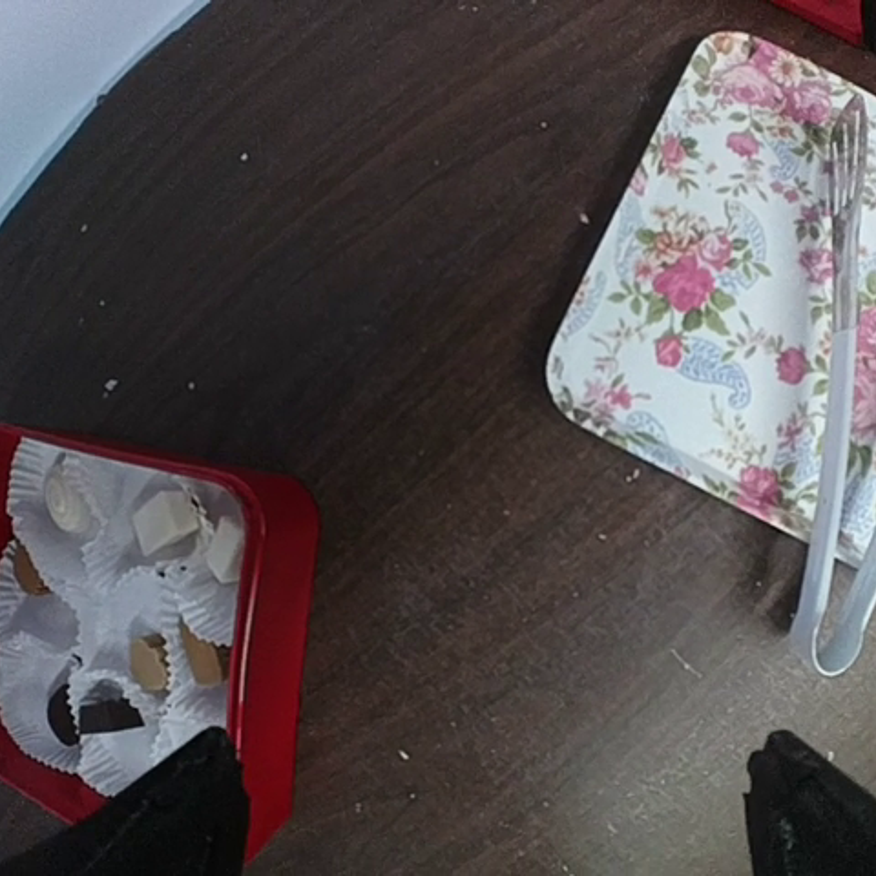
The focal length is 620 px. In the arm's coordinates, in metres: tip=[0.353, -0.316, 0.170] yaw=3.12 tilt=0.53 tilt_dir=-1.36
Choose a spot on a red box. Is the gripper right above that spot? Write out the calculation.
Red box: pixel (283, 603)
Spot straight below the gripper: (547, 619)
Gap right in the image ≈ -0.104 m
Gap up in the image ≈ 0.007 m
Image right, in the arm's axes = (cos(yaw), sin(yaw)) = (cos(3.12), sin(3.12)) = (-1.000, 0.022)
Image up, in the arm's axes = (-sin(yaw), cos(yaw)) = (-0.022, -1.000)
Move = gap right × image right + gap up × image up = -0.104 × (-1.000, 0.022) + 0.007 × (-0.022, -1.000) = (0.104, -0.009) m
Goal = tip + move = (0.353, -0.316) + (0.104, -0.009) = (0.457, -0.325) m
Distance to move = √(0.104² + (-0.009)²) = 0.104 m
Lined up (within 0.02 m)? 0.104 ≥ 0.02, so no
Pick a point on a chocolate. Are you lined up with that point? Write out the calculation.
Chocolate: pixel (165, 524)
Spot straight below the gripper: (547, 619)
Gap right in the image ≈ -0.168 m
Gap up in the image ≈ 0.036 m
Image right, in the arm's axes = (cos(yaw), sin(yaw)) = (cos(3.12), sin(3.12)) = (-1.000, 0.022)
Image up, in the arm's axes = (-sin(yaw), cos(yaw)) = (-0.022, -1.000)
Move = gap right × image right + gap up × image up = -0.168 × (-1.000, 0.022) + 0.036 × (-0.022, -1.000) = (0.167, -0.040) m
Goal = tip + move = (0.353, -0.316) + (0.167, -0.040) = (0.520, -0.356) m
Distance to move = √(0.167² + (-0.040)²) = 0.172 m
Lined up (within 0.02 m)? 0.172 ≥ 0.02, so no
